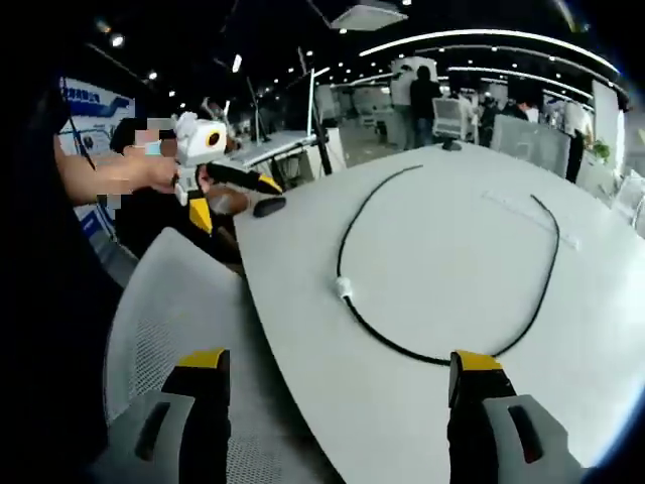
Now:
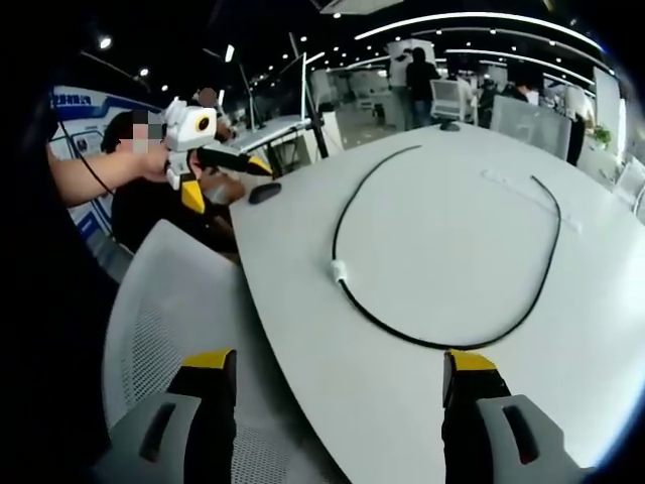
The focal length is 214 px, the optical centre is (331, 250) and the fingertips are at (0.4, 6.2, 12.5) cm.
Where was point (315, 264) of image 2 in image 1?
[320, 281]
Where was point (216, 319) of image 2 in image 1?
[219, 329]
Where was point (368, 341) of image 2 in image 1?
[371, 357]
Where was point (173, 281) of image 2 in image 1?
[177, 291]
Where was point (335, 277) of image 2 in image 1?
[340, 293]
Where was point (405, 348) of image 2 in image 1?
[409, 364]
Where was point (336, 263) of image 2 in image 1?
[341, 280]
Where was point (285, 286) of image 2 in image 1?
[289, 301]
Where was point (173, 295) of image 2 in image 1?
[178, 303]
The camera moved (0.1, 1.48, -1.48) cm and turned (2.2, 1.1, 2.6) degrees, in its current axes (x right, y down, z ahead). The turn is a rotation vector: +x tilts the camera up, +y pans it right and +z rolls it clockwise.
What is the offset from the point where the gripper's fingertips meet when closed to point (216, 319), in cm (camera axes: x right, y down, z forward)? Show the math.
Same point in image 1: (219, 329)
Lens distortion: too large to triangulate
Estimated depth ≈ 26.5 cm
Right of the camera ≈ -16.8 cm
Down from the camera ≈ 10.0 cm
Offset = (right, down, depth) - fingertips = (-16.8, 10.0, 26.5) - (0.4, 6.2, 12.5) = (-17.2, 3.8, 14.0) cm
Would closing now pinch that exact spot? no
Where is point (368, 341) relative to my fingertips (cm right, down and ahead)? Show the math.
Same point in image 1: (371, 357)
Lens distortion: too large to triangulate
Estimated depth ≈ 22.1 cm
Right of the camera ≈ 4.1 cm
Down from the camera ≈ 10.2 cm
Offset = (right, down, depth) - fingertips = (4.1, 10.2, 22.1) - (0.4, 6.2, 12.5) = (3.7, 4.0, 9.6) cm
Would closing now pinch that exact spot? no
